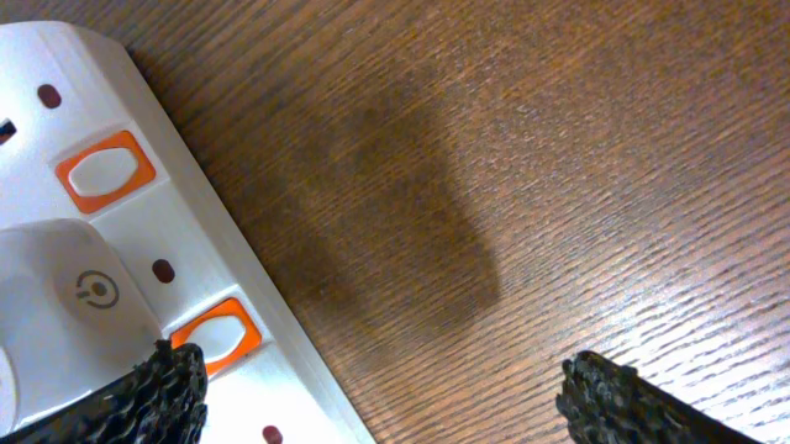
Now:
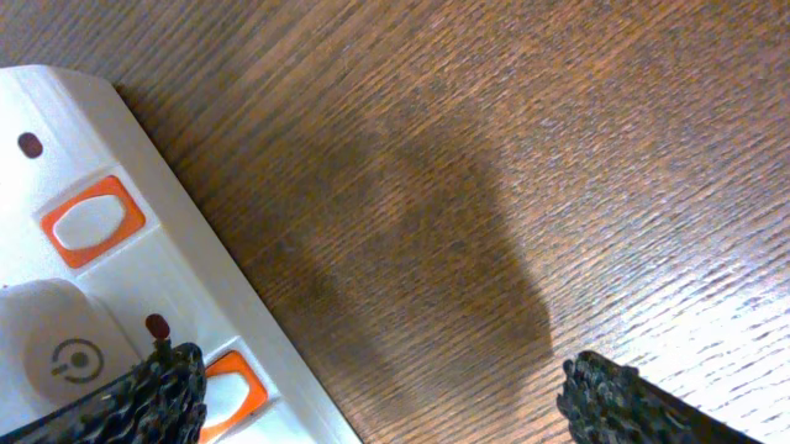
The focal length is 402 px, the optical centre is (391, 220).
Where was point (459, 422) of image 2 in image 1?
[432, 373]
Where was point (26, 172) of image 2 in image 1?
[44, 120]
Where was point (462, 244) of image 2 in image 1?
[442, 213]
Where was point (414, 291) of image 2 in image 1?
[398, 254]
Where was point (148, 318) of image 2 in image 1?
[155, 263]
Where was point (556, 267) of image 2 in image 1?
[523, 235]
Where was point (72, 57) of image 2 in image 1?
[85, 18]
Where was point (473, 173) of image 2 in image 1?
[456, 149]
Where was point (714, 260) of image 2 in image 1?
[653, 235]
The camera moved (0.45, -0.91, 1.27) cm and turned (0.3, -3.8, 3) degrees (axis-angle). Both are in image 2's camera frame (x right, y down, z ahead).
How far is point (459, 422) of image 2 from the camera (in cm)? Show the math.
Same point in image 1: (432, 373)
Lens distortion: small
Corrected for the turn = (432, 373) rotated by (-0.3, 3.8, -3) degrees = (467, 374)
Shift in y = 374 − 422 = -48 px
Pixels from centre = 374 − 220 = 154 px
Depth = (focal length × move down − pixels from centre × move ahead) ÷ shift = (402 × (-0.91) − 154 × 1.27) ÷ (-48) = (-365.82 − 195.58) ÷ (-48) = -561.4 ÷ (-48) = 11.7 cm
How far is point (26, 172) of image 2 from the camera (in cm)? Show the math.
Same point in image 1: (44, 120)
Lens distortion: small
Corrected for the turn = (44, 120) rotated by (-0.3, 3.8, -3) degrees = (84, 144)
Shift in x = 84 − 26 = 58 px
Pixels from centre = 84 − 391 = -307 px
Depth = (focal length × move right − pixels from centre × move ahead) ÷ shift = (402 × 0.45 − (-307) × 1.27) ÷ 58 = (180.9 − (-389.89)) ÷ 58 = 570.79 ÷ 58 = 9.8 cm
